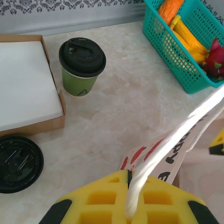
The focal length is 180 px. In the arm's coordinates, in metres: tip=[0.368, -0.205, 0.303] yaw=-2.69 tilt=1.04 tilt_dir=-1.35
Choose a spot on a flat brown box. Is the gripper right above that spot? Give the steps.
Flat brown box: at (15, 89)
Where the gripper would land: (130, 180)
Error right in the picture ≈ -0.141 m
Error up in the picture ≈ 0.197 m
Picture right, in the arm's axes = (cos(yaw), sin(yaw)) = (cos(-2.69), sin(-2.69)) = (-0.900, -0.436)
Picture up, in the arm's axes = (-sin(yaw), cos(yaw)) = (0.436, -0.900)
Move = error right × picture right + error up × picture up = -0.141 × (-0.900, -0.436) + 0.197 × (0.436, -0.900) = (0.213, -0.116) m
New position = tip + move = (0.368, -0.205) + (0.213, -0.116) = (0.581, -0.321) m
Distance to move = √(0.213² + (-0.116)²) = 0.243 m
Lined up (within 0.02 m)? 0.243 ≥ 0.02, so no
